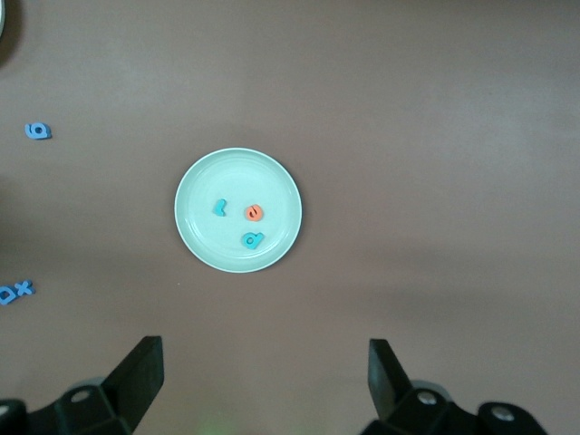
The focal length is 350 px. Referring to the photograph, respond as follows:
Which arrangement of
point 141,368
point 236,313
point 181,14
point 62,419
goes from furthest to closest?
point 236,313, point 181,14, point 141,368, point 62,419

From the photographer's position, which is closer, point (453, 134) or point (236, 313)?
point (453, 134)

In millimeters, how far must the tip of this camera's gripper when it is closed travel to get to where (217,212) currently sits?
422

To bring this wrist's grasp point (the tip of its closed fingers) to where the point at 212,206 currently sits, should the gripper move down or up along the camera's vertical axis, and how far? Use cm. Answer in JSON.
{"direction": "up", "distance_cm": 8.0}

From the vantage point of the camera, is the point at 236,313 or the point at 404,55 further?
the point at 236,313

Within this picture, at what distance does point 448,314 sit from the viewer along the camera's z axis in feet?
1.98

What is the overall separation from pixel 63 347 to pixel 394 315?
1.932 feet

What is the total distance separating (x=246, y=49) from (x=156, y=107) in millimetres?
165

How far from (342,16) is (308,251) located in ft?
1.20

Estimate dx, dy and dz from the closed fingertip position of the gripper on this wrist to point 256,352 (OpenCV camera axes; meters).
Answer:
(-0.052, 0.176, 0.455)

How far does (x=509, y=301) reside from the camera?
23.58 inches

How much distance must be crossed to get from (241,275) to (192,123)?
0.852 ft

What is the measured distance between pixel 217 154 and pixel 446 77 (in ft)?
1.21

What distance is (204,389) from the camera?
2.076ft

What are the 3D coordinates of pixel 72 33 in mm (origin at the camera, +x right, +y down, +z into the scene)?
(-331, -279, 523)

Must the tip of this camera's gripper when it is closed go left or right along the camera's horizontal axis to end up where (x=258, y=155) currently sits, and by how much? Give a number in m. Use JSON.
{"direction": "left", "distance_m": 0.040}

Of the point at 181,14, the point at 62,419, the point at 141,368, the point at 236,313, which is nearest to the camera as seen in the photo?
the point at 62,419

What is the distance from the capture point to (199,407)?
0.64m

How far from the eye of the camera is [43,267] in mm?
594

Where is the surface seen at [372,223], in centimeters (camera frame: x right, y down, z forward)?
(13.1, 0.7, 57.6)

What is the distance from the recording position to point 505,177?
22.07 inches

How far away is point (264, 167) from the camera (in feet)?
1.80

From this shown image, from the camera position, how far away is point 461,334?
0.61 metres

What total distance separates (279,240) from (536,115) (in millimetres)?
448

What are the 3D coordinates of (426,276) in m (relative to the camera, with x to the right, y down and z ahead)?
(0.227, 0.098, 0.592)

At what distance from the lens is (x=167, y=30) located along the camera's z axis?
1.712 feet

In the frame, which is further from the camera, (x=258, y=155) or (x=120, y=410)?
(x=258, y=155)
